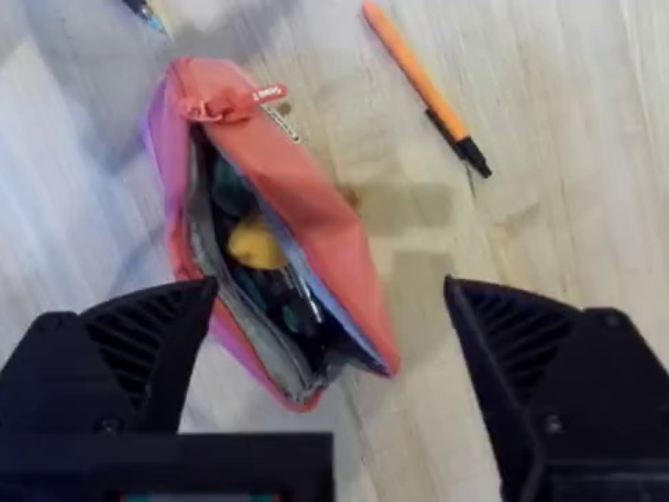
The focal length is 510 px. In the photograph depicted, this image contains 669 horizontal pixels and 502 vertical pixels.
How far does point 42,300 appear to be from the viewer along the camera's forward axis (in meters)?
0.35

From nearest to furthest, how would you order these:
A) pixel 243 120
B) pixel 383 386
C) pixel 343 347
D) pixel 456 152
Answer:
pixel 243 120 < pixel 343 347 < pixel 456 152 < pixel 383 386

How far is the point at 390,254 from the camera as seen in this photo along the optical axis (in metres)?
0.37

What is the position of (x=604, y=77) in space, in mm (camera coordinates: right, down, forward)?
(193, -125, 367)

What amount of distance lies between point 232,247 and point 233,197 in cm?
3.2

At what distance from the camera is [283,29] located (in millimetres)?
337

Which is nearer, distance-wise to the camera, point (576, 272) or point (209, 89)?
point (209, 89)

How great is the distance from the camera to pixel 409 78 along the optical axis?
350mm

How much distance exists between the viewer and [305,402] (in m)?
0.30

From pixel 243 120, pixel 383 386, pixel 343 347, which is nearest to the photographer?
pixel 243 120

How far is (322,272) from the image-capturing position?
11.54 inches

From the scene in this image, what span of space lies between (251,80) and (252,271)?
0.411ft

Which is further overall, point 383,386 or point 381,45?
point 383,386

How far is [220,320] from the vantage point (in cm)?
28.1

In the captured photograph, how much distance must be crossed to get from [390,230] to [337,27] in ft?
0.47

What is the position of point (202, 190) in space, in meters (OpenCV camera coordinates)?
(-0.072, -0.033, 0.279)

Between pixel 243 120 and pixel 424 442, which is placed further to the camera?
pixel 424 442

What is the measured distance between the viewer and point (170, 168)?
0.26 meters

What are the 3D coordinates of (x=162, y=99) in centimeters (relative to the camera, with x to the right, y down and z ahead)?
(-9.7, -8.5, 28.4)

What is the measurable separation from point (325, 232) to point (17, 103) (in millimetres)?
218

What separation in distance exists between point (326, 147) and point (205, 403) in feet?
0.67

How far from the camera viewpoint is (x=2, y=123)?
1.069 feet

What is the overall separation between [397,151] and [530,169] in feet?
0.32
